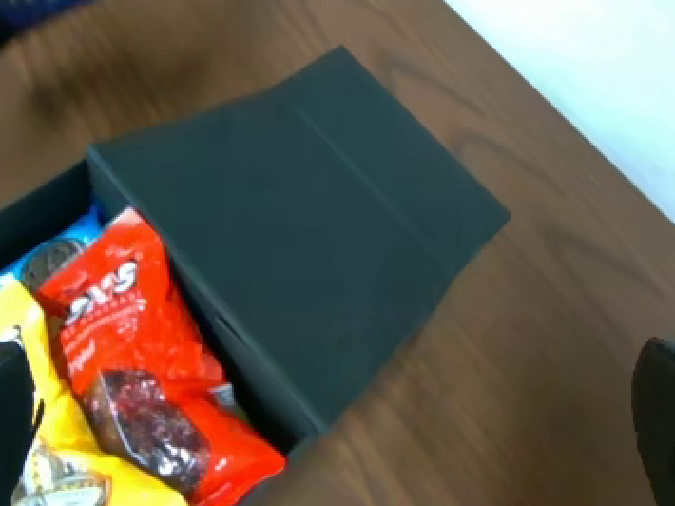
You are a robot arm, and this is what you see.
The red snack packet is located 9.7in from the end effector's fingertips.
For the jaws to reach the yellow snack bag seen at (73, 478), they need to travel 4.5in to the left, 6.9in down and 4.7in forward.
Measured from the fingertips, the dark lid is 12.4in away.
